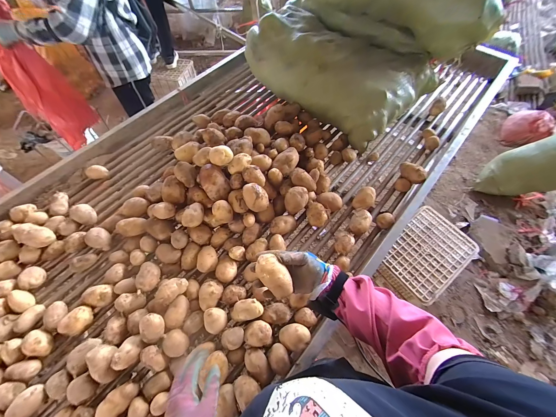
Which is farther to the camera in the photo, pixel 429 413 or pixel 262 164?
pixel 262 164

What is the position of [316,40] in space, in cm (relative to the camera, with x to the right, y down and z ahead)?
(14.8, -64.2, 89.0)

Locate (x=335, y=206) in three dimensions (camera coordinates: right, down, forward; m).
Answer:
(0.177, -0.007, 0.720)

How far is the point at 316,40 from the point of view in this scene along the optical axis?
0.889m

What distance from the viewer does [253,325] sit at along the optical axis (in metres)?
0.556

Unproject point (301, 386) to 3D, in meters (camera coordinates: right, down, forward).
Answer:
(0.034, 0.254, 0.332)

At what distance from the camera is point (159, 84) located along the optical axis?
2.214m

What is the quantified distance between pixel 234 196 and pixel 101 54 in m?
1.091

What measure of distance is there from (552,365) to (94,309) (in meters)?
2.142

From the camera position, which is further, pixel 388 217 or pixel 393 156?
pixel 393 156

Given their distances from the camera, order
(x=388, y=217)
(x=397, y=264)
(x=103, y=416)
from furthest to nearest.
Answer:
(x=397, y=264), (x=388, y=217), (x=103, y=416)

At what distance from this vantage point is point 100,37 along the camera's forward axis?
105.7 centimetres

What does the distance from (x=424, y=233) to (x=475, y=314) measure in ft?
2.016

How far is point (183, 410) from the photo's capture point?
0.351 meters

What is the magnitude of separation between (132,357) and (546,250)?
2.563m

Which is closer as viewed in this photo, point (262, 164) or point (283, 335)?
point (283, 335)

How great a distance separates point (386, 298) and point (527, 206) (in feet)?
7.713

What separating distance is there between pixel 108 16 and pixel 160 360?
1.380 m

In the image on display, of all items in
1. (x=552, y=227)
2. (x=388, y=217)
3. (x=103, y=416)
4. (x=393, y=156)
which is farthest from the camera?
(x=552, y=227)

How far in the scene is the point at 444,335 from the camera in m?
0.367

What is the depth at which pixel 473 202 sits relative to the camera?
193.0 cm

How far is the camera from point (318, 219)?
701mm

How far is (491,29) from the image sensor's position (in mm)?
781
